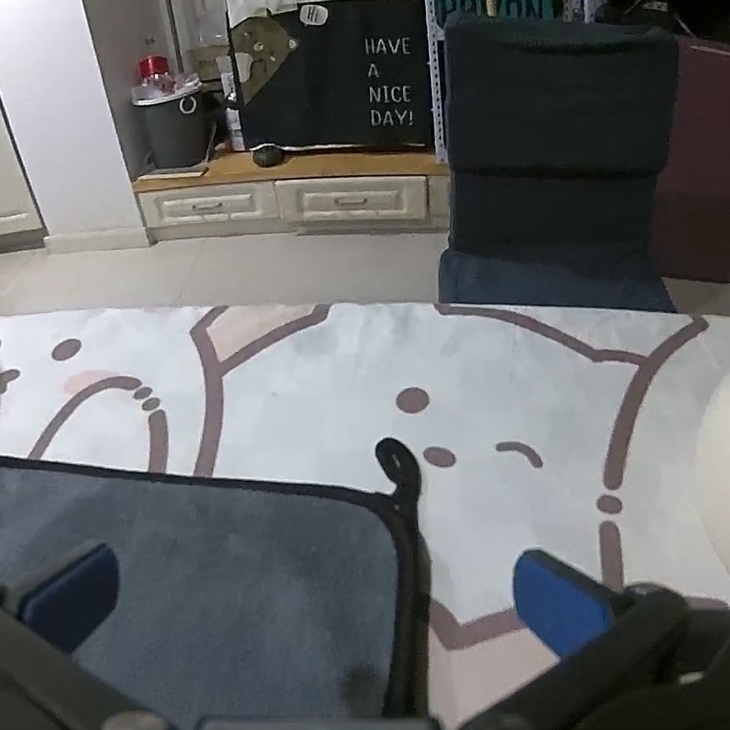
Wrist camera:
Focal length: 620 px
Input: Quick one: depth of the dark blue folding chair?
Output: roughly 0.862 meters
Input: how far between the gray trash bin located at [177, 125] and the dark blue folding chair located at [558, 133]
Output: roughly 1.441 meters
